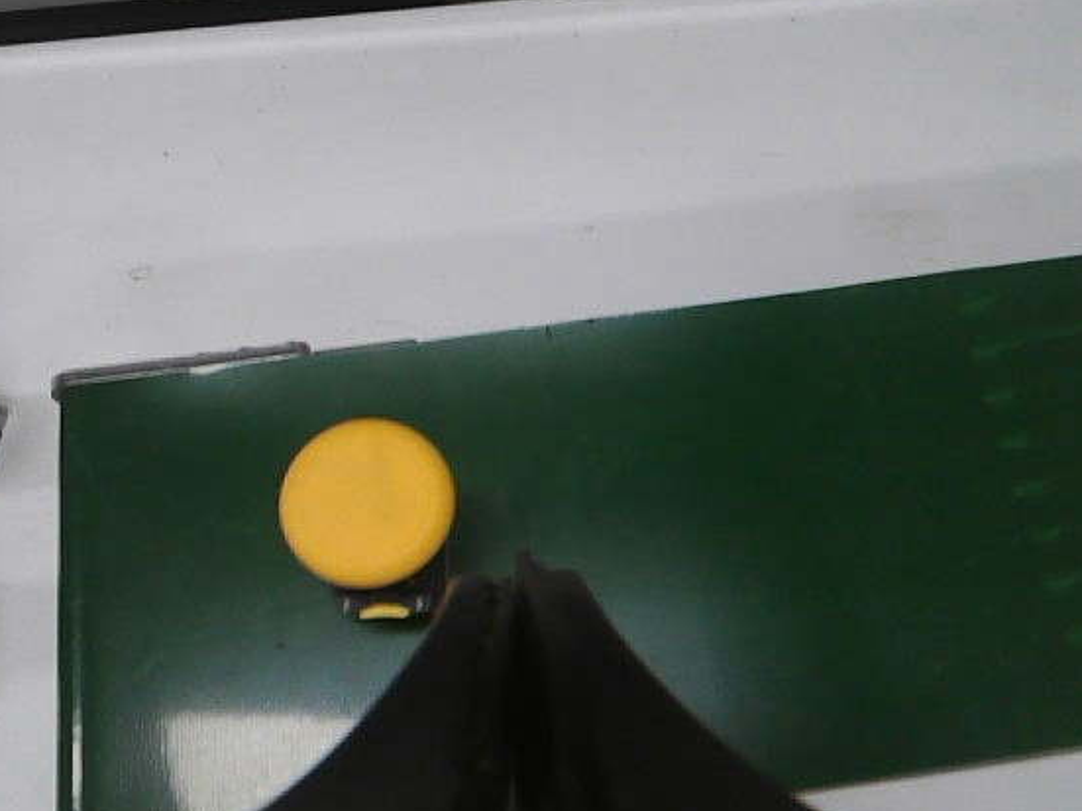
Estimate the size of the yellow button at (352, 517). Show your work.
Real size ~ 4.0 cm
Edge pixels: (305, 565), (428, 442)
Size in pixels = sqrt((428 - 305)**2 + (565 - 442)**2) = 174 px
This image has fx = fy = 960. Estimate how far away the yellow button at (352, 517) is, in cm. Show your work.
Depth = focal length * real size / size in pixels = 960 * 4.0 / 174 = 22.1 cm
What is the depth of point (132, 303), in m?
0.381
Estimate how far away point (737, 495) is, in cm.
28.8
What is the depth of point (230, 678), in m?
0.272
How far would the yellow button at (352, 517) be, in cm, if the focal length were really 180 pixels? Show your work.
Depth = focal length * real size / size in pixels = 180 * 4.0 / 174 = 4.1 cm
